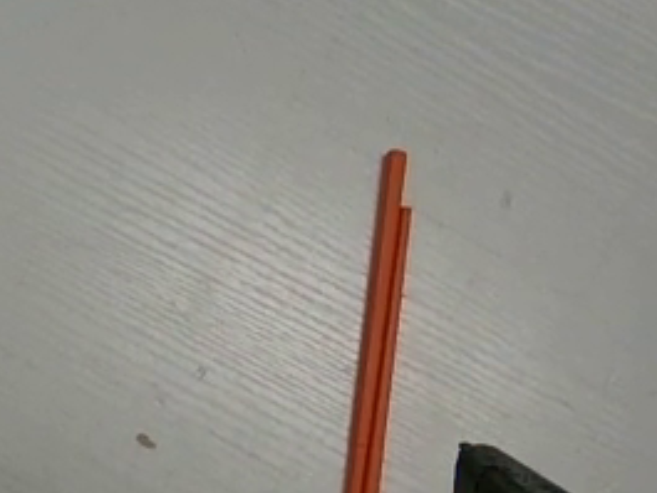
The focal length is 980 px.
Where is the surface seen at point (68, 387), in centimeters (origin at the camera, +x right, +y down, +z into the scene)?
(-8.7, 4.7, 31.4)

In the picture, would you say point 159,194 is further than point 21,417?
Yes

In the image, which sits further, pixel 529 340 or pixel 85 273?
pixel 529 340

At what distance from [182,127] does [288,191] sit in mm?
43

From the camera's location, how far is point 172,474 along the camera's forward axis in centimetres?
31.6

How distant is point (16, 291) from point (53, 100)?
67mm

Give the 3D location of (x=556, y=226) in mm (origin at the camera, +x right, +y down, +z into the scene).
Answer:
(80, -6, 360)

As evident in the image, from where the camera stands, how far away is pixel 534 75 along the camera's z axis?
1.212 feet

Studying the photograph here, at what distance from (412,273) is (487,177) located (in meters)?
0.045

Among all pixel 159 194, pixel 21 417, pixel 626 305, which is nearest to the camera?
pixel 21 417

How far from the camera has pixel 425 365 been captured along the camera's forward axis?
340 mm

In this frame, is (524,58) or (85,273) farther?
(524,58)

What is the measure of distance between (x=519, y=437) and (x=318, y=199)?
10.8 centimetres

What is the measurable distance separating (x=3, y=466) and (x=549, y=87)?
0.234 meters

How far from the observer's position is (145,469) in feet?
1.031

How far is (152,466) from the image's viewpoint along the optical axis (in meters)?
0.315

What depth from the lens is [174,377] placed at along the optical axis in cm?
32.2

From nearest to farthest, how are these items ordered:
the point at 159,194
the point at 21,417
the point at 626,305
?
the point at 21,417 < the point at 159,194 < the point at 626,305

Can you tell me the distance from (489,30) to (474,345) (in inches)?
4.51

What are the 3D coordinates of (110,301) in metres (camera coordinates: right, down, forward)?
(-0.074, 0.018, 0.323)

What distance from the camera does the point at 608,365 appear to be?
13.93 inches

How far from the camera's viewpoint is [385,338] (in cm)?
33.7

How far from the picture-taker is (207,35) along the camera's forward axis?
348 mm
